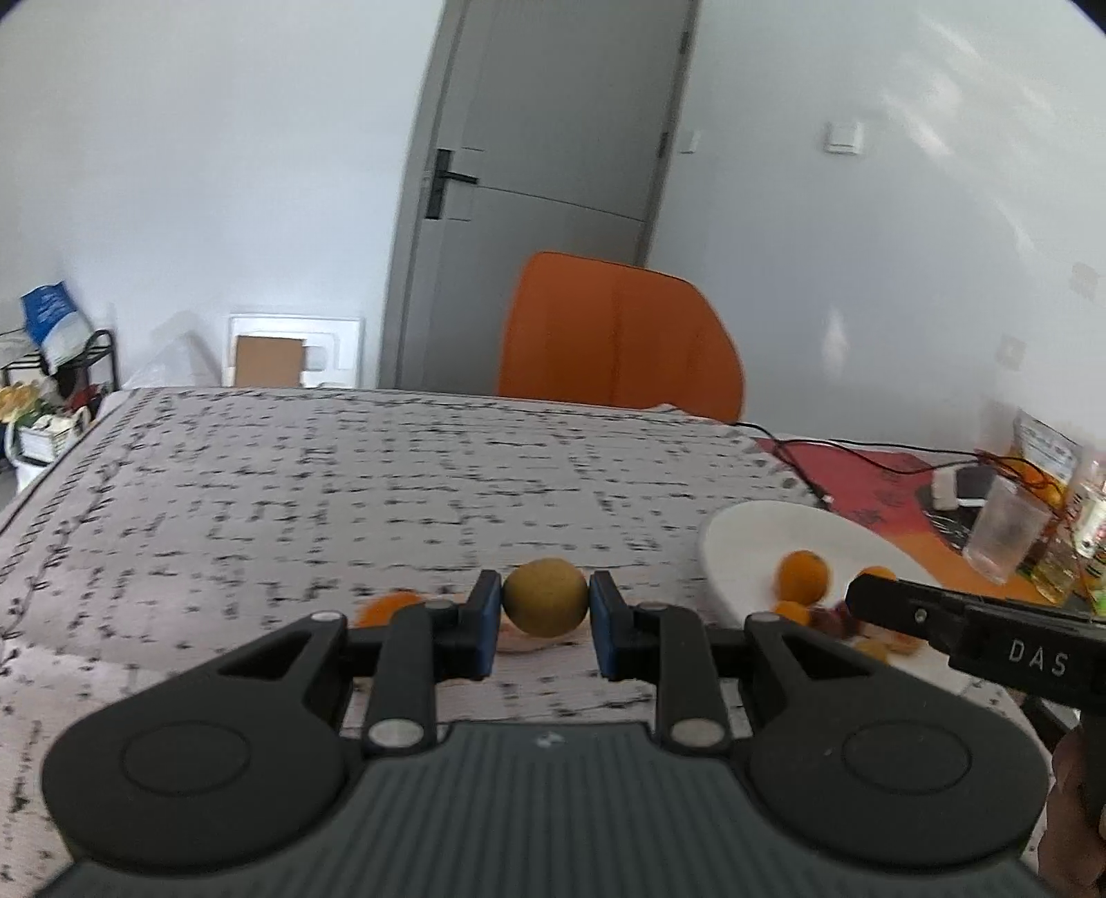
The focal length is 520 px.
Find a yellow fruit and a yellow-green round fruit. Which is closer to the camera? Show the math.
Yellow fruit: at (800, 575), depth ≈ 28.9 cm
Yellow-green round fruit: at (547, 590), depth ≈ 13.7 cm
Compare the depths: 13.7 < 28.9
Closer: yellow-green round fruit
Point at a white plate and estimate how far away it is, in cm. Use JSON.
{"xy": [743, 543], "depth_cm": 31.9}
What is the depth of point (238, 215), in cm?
125.7
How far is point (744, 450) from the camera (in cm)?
53.5
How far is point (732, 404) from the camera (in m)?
0.87
